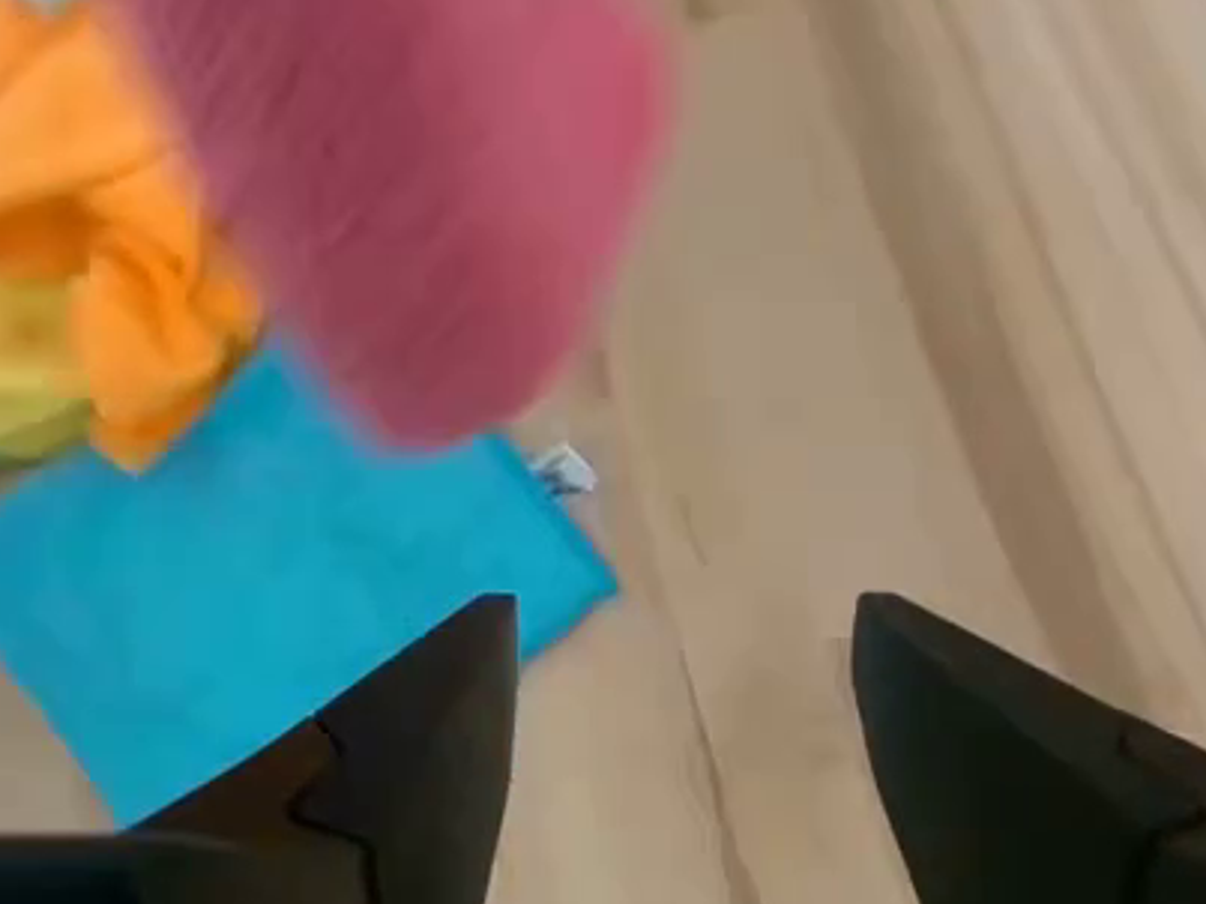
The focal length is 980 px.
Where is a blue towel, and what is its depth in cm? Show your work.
Location: (187, 594)
Edges: (33, 695), (507, 445)
Size in pixels = sqrt((507 - 33)^2 + (695 - 445)^2) = 536 px
Physical size: about 19.9 cm
Distance from the camera = focal length * physical size / size in pixels = 980 * 19.9 / 536 = 36.4 cm
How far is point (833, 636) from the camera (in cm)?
32.5
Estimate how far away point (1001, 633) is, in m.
0.318
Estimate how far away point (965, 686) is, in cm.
8.1
